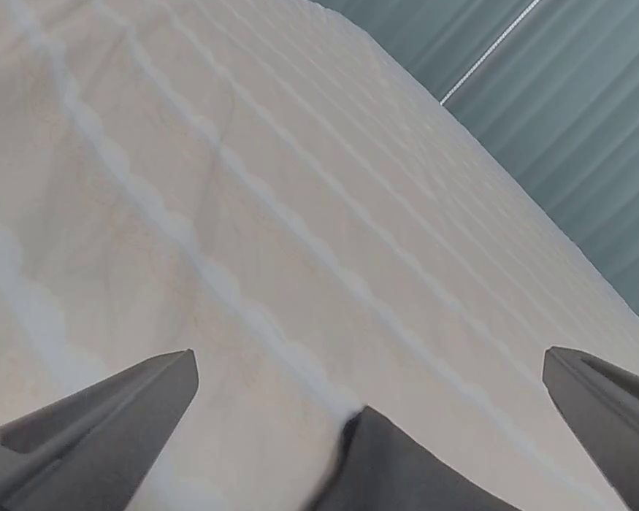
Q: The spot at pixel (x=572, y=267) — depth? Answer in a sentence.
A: Measured from the camera, the spot at pixel (x=572, y=267) is 27.9 in away.
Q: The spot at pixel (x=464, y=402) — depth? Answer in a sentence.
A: Measured from the camera, the spot at pixel (x=464, y=402) is 9.3 in away.
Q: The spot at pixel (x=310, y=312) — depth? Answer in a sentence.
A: Measured from the camera, the spot at pixel (x=310, y=312) is 8.1 in away.
